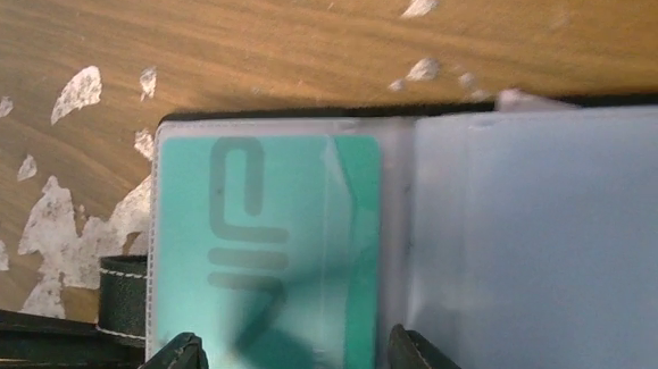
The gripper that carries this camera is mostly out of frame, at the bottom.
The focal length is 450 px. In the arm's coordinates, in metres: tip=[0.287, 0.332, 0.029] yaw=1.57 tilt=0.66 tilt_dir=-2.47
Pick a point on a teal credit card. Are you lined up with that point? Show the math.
Teal credit card: at (267, 225)
Spot straight below the gripper: (307, 352)
Gap right in the picture ≈ -0.008 m
Gap up in the picture ≈ 0.028 m
Picture right, in the arm's axes = (cos(yaw), sin(yaw)) = (cos(1.57), sin(1.57)) = (0.001, 1.000)
Picture up, in the arm's axes = (-sin(yaw), cos(yaw)) = (-1.000, 0.001)
Move = gap right × picture right + gap up × picture up = -0.008 × (0.001, 1.000) + 0.028 × (-1.000, 0.001) = (-0.028, -0.008) m
New position = tip + move = (0.287, 0.332) + (-0.028, -0.008) = (0.259, 0.324) m
Distance to move = √((-0.028)² + (-0.008)²) = 0.029 m
Lined up (within 0.02 m)? 0.029 ≥ 0.02, so no
